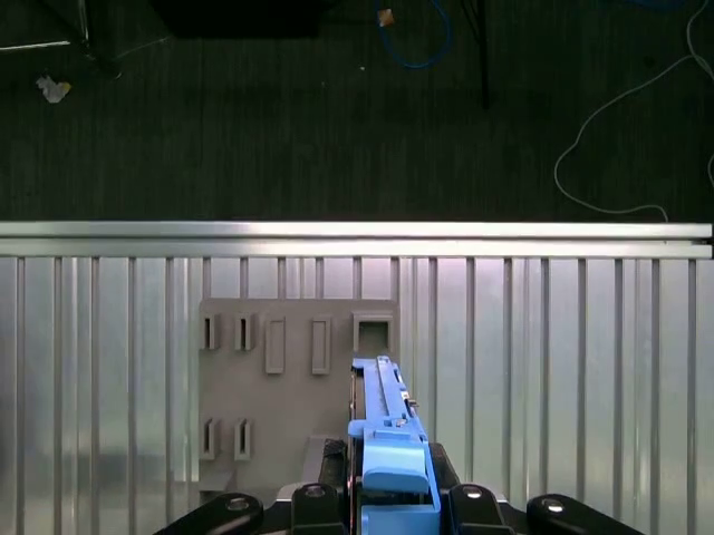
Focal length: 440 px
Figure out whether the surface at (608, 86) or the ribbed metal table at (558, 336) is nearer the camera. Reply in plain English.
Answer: The nearer one is the ribbed metal table at (558, 336).
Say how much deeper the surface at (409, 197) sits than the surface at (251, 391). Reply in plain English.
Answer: About 83.8 cm further away.
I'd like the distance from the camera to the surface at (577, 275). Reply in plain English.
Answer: Roughly 47.0 cm.
